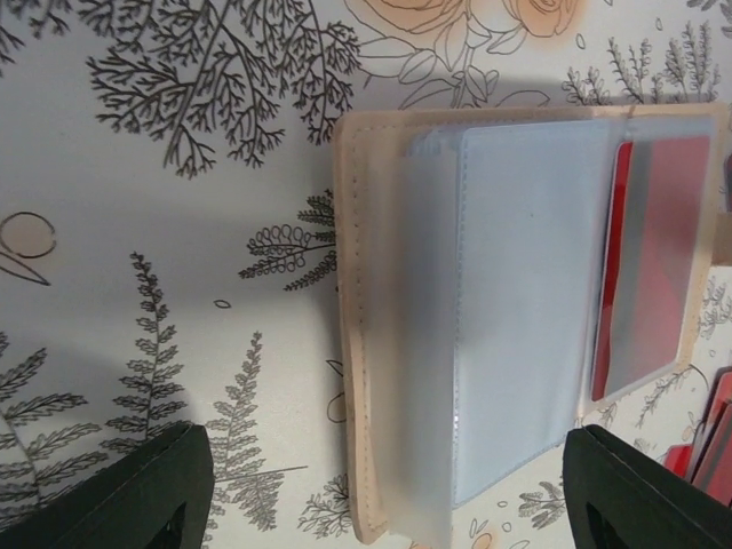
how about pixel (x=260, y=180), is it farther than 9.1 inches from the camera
no

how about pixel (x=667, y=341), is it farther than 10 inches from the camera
no

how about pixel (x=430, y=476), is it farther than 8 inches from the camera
no

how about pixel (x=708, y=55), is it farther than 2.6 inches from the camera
yes

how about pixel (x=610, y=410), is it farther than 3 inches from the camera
yes

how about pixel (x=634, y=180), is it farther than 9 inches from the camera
no

